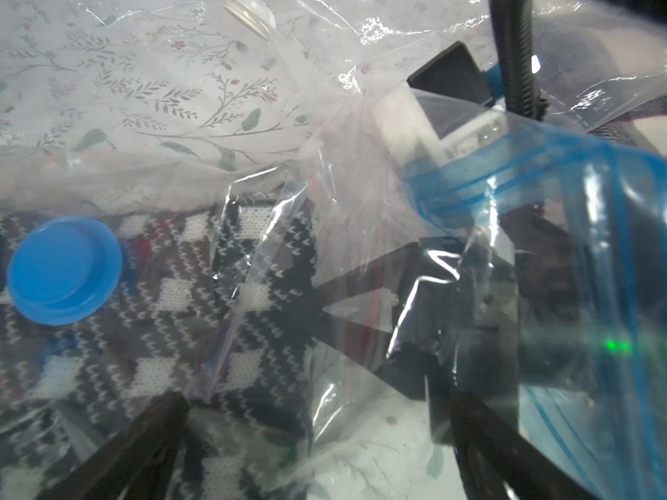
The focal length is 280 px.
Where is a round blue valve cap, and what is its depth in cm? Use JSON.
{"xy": [65, 269], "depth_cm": 13.0}
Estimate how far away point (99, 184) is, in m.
0.24
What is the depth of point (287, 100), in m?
0.29
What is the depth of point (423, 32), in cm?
34.0
